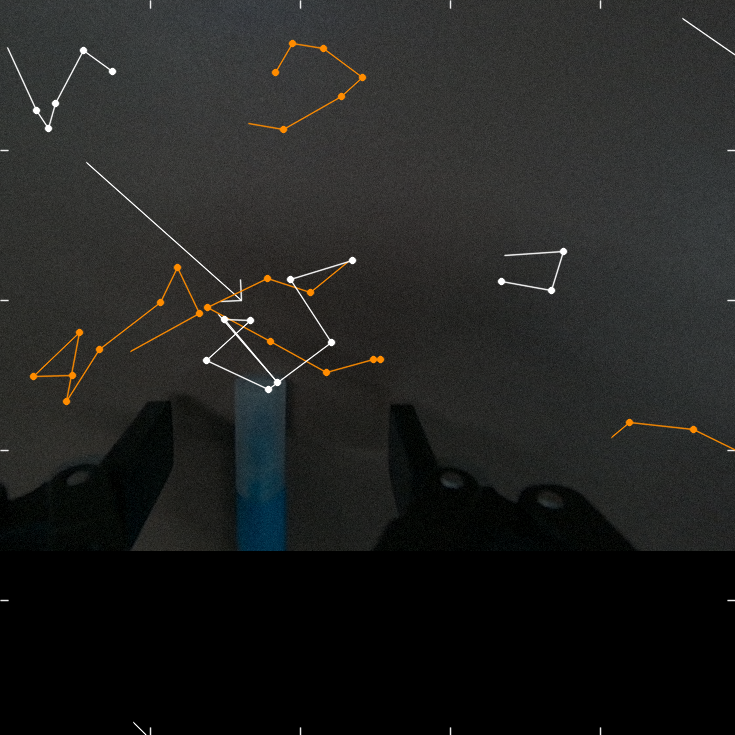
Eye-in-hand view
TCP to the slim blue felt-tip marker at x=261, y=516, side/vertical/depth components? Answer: 0.2 in to the left, 0.8 in down, 0.6 in back
